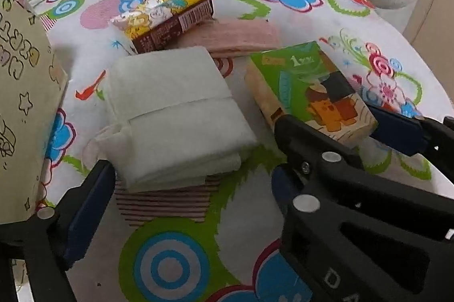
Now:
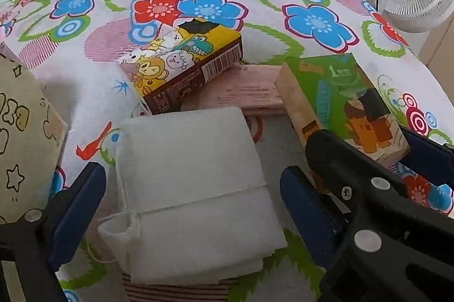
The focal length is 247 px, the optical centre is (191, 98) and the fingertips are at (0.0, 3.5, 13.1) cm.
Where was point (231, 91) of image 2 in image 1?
[205, 38]
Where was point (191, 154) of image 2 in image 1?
[170, 76]
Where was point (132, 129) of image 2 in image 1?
[123, 63]
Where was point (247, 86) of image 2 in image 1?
[219, 34]
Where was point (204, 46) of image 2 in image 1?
[181, 2]
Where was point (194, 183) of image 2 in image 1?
[173, 94]
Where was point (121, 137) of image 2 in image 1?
[112, 72]
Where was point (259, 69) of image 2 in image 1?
[229, 21]
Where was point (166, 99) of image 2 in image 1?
[150, 43]
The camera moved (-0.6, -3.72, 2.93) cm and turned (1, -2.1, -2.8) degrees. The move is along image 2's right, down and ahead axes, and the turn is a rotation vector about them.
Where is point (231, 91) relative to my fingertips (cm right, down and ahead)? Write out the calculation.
Match in image 1: (205, 38)
Lens distortion: small
Without the rotation = (205, 38) rotated by (-1, 2.1, 2.8) degrees = (217, 43)
Disparity in y = 43 - 91 = -48 px
Pixels from centre = 43 - 98 = -55 px
Depth = (focal length · move down - pixels from centre · move ahead) / disparity = (247 · (-3.72) - (-55) · 2.93) / (-48) = (-918.84 - (-161.15)) / (-48) = -757.69 / (-48) = 15.8 cm
Right of the camera = (x - centre x) · depth / focal length = (231 - 191) · 15.8 / 247 = 2.6 cm
Down from the camera = (y - centre y) · depth / focal length = (91 - 98) · 15.8 / 247 = -0.4 cm
Offset = (right, down, depth) - fingertips = (2.6, -0.4, 15.8) - (0.0, 3.5, 13.1) = (2.6, -3.9, 2.7) cm
Between the fingers? no
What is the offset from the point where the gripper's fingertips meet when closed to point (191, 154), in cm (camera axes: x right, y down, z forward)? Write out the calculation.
Match in image 1: (170, 76)
Lens distortion: small
Without the rotation = (170, 76) rotated by (-1, 2.1, 2.8) degrees = (180, 80)
Disparity in y = 80 - 154 = -74 px
Pixels from centre = 80 - 98 = -18 px
Depth = (focal length · move down - pixels from centre · move ahead) / disparity = (247 · (-3.72) - (-18) · 2.93) / (-74) = (-918.84 - (-52.74)) / (-74) = -866.1 / (-74) = 11.7 cm
Right of the camera = (x - centre x) · depth / focal length = (191 - 191) · 11.7 / 247 = 0.0 cm
Down from the camera = (y - centre y) · depth / focal length = (154 - 98) · 11.7 / 247 = 2.7 cm
Offset = (right, down, depth) - fingertips = (0.0, 2.7, 11.7) - (0.0, 3.5, 13.1) = (0.0, -0.8, -1.4) cm
Between the fingers? maybe
